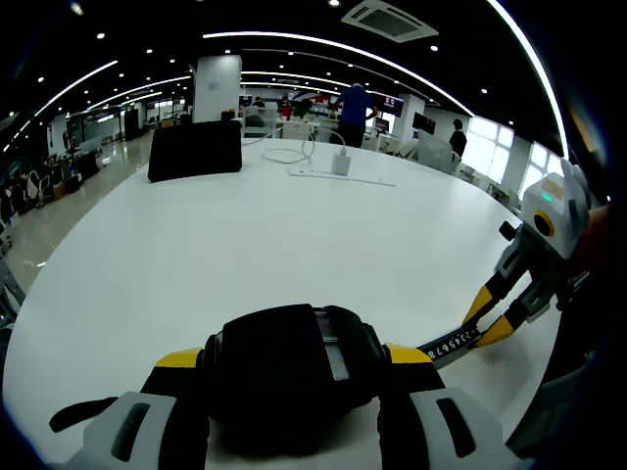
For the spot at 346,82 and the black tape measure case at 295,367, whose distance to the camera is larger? The spot at 346,82.
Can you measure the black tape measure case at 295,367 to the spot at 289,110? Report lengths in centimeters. Approx. 434.3cm.
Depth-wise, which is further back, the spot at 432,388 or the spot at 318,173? The spot at 318,173.
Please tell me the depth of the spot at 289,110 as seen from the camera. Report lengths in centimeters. Approx. 342.7cm.
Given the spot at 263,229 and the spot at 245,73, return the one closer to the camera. The spot at 263,229.
